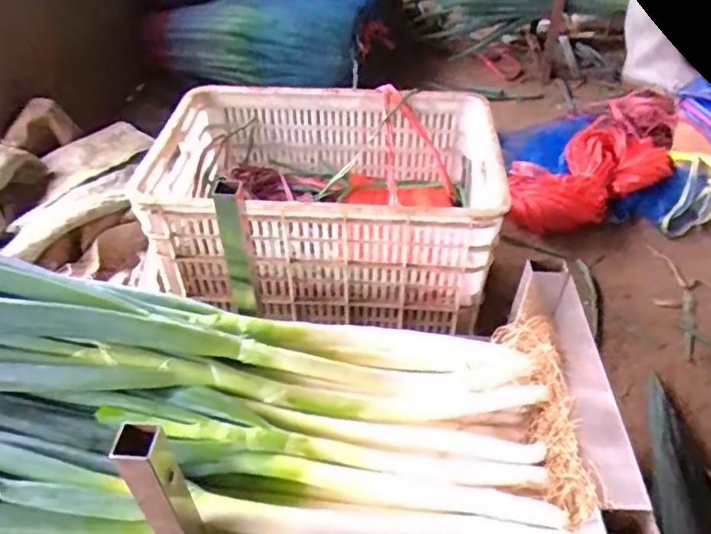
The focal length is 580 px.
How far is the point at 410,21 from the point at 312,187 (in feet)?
3.052

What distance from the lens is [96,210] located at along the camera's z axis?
1025 millimetres

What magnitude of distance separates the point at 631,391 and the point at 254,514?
67.3cm

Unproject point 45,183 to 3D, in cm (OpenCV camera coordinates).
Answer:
(-62.6, -16.8, 116.5)

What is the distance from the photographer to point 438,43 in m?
1.730

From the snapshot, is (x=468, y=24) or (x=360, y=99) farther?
(x=468, y=24)

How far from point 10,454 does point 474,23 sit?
5.430 feet

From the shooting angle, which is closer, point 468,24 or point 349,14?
point 349,14

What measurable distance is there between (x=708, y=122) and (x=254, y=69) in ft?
3.415

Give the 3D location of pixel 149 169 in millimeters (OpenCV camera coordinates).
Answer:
(-288, -136, 807)

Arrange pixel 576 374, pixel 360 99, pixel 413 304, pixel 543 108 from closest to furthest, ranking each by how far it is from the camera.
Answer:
pixel 576 374, pixel 413 304, pixel 360 99, pixel 543 108

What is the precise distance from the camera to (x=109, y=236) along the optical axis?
3.332 feet

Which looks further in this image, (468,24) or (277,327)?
(468,24)

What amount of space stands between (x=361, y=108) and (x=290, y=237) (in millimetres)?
316

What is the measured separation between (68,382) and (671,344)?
88.7 cm

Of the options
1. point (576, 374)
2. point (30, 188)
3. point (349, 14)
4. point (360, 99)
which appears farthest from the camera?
point (349, 14)

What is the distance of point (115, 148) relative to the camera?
1.151 m

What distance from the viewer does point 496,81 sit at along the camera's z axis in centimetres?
171.8

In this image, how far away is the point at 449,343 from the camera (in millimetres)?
656

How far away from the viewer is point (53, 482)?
0.472 meters

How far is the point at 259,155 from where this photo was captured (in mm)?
1041

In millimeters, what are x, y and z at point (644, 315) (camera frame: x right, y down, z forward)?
(502, 84, 1000)

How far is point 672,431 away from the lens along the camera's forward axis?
2.640 feet
